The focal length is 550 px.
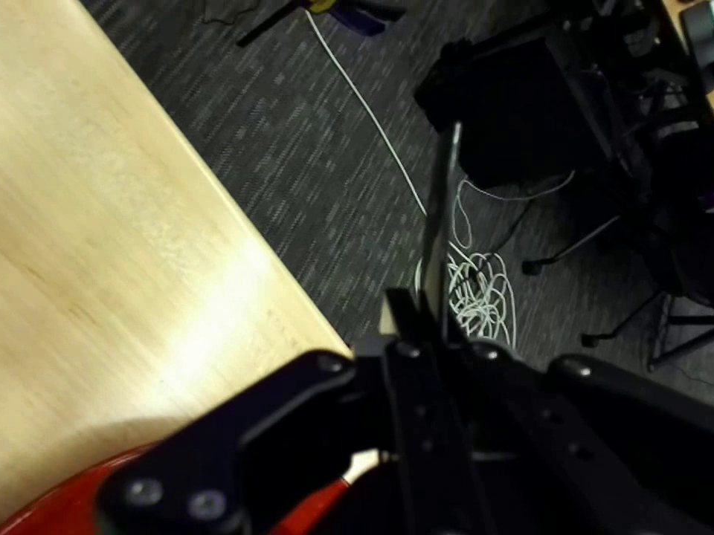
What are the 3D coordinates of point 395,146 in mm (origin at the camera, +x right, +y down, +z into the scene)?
(132, -428, 1934)

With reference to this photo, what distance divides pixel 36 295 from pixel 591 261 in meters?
3.100

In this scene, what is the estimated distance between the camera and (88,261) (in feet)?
0.759

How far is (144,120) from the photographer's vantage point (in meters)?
0.253

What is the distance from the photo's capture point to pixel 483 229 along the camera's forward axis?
2395 millimetres

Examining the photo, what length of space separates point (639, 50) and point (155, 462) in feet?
8.039

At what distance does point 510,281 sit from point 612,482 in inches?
97.96

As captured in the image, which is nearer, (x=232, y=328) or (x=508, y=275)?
(x=232, y=328)

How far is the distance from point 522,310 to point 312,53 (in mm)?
1492

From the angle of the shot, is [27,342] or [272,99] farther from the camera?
[272,99]

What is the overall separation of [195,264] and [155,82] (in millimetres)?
1223

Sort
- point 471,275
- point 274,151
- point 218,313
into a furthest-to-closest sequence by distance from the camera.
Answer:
point 471,275 → point 274,151 → point 218,313

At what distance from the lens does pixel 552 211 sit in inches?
108.28

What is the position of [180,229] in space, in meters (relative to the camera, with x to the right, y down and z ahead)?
(-0.086, -0.019, 0.260)

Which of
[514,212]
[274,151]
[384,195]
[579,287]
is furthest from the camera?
[579,287]

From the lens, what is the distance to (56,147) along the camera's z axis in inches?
8.88

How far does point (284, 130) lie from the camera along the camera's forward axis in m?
1.587

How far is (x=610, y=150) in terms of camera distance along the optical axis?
203.7cm

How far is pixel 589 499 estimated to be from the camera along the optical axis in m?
0.077

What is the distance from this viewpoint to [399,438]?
90 millimetres

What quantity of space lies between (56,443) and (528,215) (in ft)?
8.584

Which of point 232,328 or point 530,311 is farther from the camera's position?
point 530,311

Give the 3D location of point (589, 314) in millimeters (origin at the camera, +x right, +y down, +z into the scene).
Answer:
(1209, 247, 2948)
